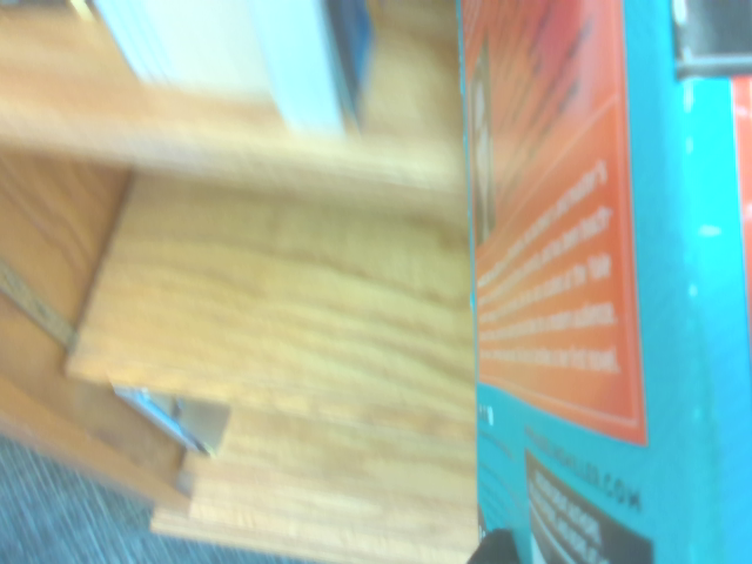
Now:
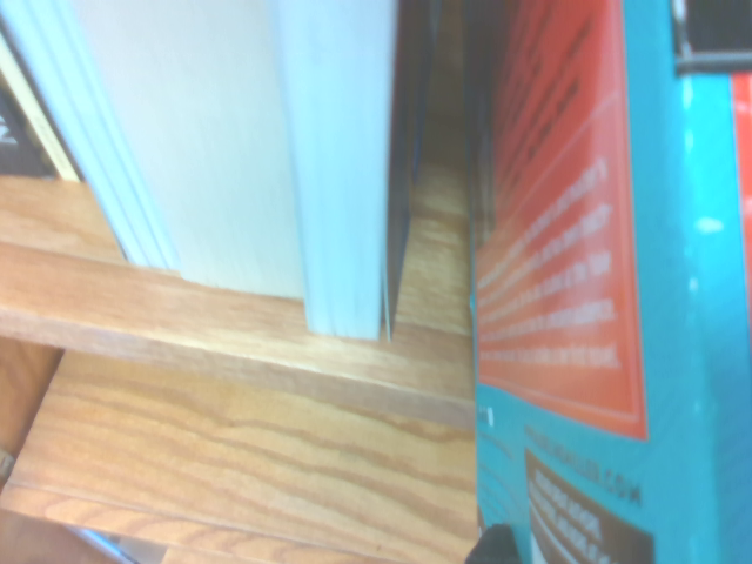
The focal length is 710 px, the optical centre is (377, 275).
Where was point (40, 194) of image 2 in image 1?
[61, 32]
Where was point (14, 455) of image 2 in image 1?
[75, 327]
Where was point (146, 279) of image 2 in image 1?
[149, 93]
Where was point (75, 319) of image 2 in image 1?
[95, 126]
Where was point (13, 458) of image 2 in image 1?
[74, 331]
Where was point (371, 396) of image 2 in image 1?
[341, 183]
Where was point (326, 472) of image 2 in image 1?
[354, 339]
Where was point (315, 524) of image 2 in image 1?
[346, 382]
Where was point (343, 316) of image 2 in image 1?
[309, 109]
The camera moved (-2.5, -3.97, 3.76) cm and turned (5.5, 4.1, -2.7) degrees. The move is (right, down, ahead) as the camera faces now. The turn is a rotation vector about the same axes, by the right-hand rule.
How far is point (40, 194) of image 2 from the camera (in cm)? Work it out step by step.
Match in image 1: (61, 32)
Lens distortion: small
Corrected for the turn = (61, 32) rotated by (-5.5, -4.1, 2.7) degrees = (19, 83)
Parallax in y = 83 − 194 = -111 px
Pixels from centre = 83 − 275 = -192 px
Depth = (focal length × move down − pixels from centre × move ahead) ÷ parallax = (710 × (-3.97) − (-192) × 3.76) ÷ (-111) = (-2818.7 − (-721.92)) ÷ (-111) = -2096.78 ÷ (-111) = 18.9 cm
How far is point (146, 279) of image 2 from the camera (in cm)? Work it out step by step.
Match in image 1: (149, 93)
Lens distortion: small
Corrected for the turn = (149, 93) rotated by (-5.5, -4.1, 2.7) degrees = (104, 149)
Parallax in y = 149 − 279 = -130 px
Pixels from centre = 149 − 275 = -126 px
Depth = (focal length × move down − pixels from centre × move ahead) ÷ parallax = (710 × (-3.97) − (-126) × 3.76) ÷ (-130) = (-2818.7 − (-473.76)) ÷ (-130) = -2344.94 ÷ (-130) = 18.0 cm
